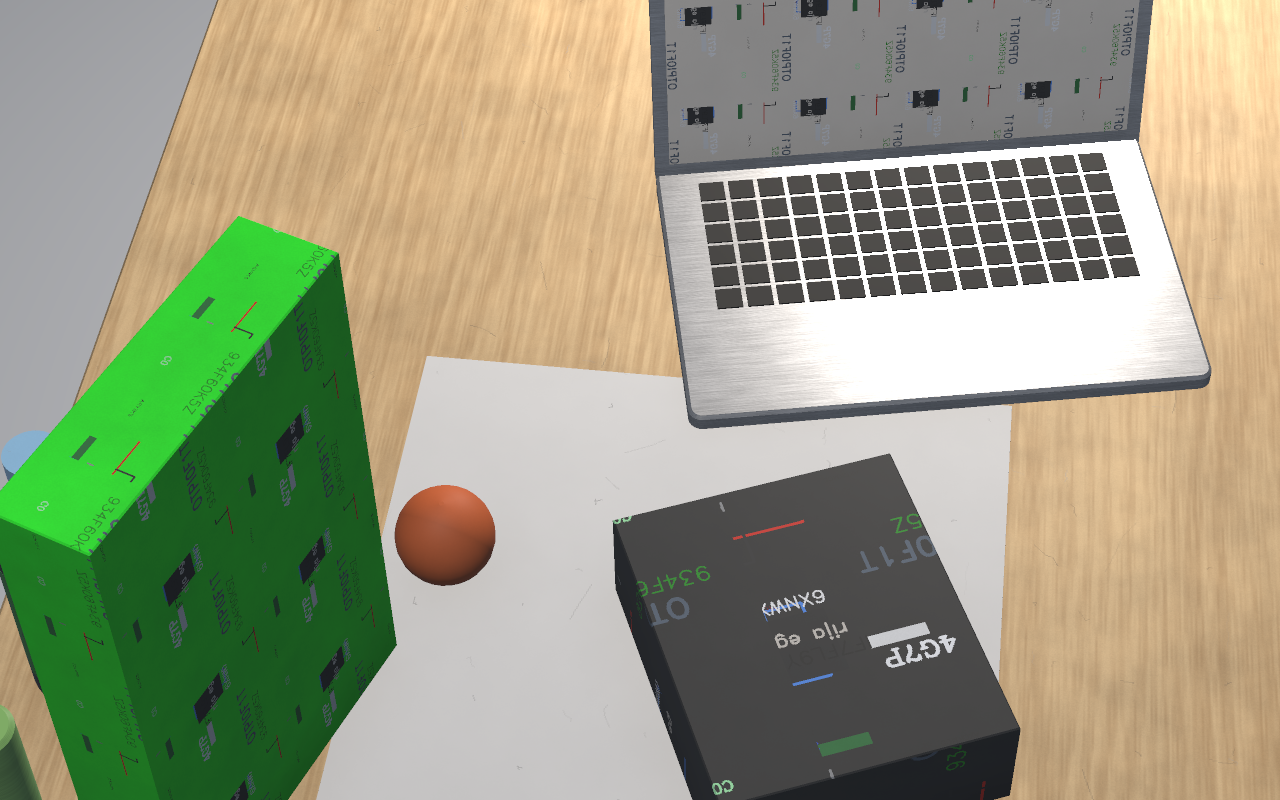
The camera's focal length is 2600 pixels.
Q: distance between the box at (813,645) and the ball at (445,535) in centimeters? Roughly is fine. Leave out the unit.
22

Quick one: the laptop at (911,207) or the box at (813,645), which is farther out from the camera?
laptop

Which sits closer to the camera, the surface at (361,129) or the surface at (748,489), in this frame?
surface at (748,489)

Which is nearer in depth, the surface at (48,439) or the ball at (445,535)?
surface at (48,439)

